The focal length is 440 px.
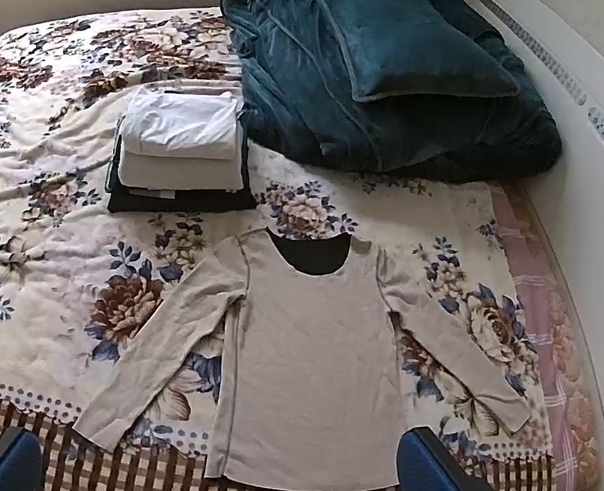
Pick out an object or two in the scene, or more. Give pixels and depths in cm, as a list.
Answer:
- dark teal blanket (390, 91): 95.1 cm

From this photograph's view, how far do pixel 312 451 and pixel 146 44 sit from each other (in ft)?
4.728

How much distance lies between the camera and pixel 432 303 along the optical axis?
0.825 meters

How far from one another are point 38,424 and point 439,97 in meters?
1.110

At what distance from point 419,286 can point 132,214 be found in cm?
63.8

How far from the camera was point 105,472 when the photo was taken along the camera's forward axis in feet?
1.818

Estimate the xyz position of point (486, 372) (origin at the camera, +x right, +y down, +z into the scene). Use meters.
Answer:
(0.363, 0.227, 0.757)

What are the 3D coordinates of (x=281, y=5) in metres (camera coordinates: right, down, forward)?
(-0.029, -0.826, 1.333)

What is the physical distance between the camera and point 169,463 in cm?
58.2

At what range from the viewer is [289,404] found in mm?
674

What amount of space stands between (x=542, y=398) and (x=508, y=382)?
99 mm

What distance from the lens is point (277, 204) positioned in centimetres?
94.5

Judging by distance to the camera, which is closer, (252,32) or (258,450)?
(258,450)

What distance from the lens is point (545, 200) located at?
1.061m

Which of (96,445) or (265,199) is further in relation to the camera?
(265,199)

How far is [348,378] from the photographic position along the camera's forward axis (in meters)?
0.715

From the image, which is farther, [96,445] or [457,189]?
[457,189]

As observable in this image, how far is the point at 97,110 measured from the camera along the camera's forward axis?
1150 millimetres
